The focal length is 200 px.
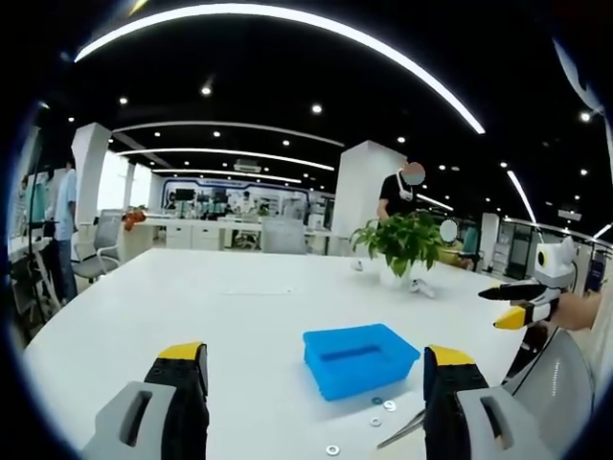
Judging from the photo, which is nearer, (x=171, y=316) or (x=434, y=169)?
(x=171, y=316)

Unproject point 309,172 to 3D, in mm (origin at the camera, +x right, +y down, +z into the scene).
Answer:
(-204, -1980, 4958)

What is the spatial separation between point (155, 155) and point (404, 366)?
6.45m

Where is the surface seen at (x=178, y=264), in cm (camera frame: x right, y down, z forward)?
(-57.9, 5.9, 69.8)

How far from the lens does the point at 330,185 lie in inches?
198.31

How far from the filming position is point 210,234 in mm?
2298

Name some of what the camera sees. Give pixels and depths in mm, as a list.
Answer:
- table [192,306]: 415 mm

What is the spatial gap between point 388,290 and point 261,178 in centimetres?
491.8

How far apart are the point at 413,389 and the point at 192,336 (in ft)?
1.32

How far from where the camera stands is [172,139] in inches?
126.86

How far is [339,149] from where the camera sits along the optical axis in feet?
13.73

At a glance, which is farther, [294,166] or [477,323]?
[294,166]

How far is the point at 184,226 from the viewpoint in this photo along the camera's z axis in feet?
6.97

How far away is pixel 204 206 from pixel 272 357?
5211 millimetres

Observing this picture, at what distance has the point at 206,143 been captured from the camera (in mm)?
3795

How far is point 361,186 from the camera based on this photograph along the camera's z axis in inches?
121.47

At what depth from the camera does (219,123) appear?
9.516 ft

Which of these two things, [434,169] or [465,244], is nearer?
[465,244]
